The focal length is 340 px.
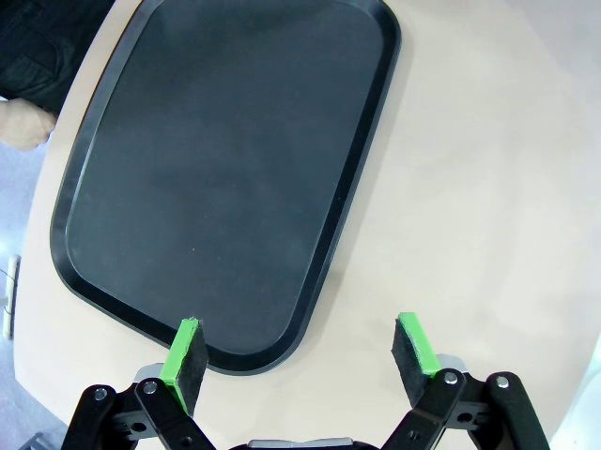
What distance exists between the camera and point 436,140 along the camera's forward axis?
0.805 ft

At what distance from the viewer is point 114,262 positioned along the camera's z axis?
10.86 inches

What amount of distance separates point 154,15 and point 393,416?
0.444 meters

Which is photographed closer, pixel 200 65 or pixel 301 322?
pixel 301 322

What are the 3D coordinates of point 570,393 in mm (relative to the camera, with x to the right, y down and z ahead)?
(257, 154, 219)

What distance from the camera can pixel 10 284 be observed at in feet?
4.286

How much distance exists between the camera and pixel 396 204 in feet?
0.815

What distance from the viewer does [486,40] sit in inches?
9.44

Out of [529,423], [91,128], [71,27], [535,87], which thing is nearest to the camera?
[529,423]

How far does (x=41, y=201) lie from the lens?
0.297 metres

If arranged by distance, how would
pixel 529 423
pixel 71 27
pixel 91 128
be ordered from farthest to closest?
pixel 71 27
pixel 91 128
pixel 529 423

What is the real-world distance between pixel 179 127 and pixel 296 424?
0.270m

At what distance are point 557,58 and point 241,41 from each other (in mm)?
304

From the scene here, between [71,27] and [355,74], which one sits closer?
[355,74]

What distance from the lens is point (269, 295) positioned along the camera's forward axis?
0.838 ft

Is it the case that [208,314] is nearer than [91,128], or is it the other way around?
[208,314]

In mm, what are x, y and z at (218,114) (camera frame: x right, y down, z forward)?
(-67, -97, 267)

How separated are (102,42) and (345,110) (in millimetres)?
285

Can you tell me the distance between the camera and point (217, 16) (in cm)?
27.2

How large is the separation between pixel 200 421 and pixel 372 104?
12.08 inches

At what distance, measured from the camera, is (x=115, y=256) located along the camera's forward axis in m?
0.276

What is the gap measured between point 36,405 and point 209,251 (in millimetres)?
2032

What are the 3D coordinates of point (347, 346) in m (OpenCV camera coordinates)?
(0.037, 0.089, 0.250)
